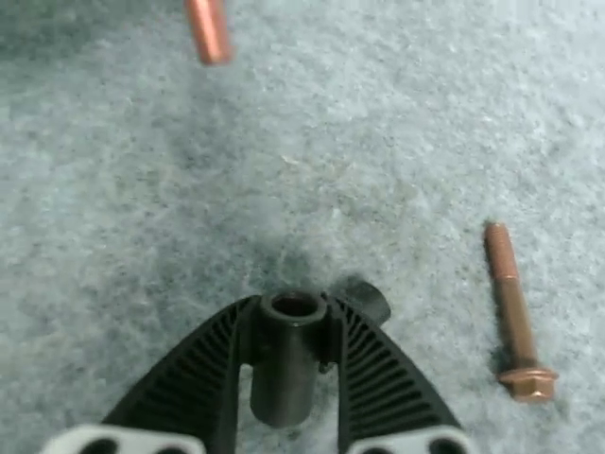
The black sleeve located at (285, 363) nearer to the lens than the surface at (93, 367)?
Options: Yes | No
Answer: Yes
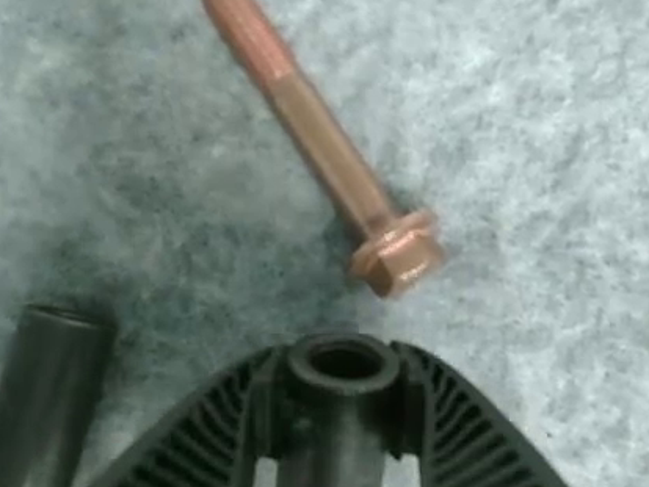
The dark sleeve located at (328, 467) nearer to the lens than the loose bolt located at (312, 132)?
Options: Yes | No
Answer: Yes
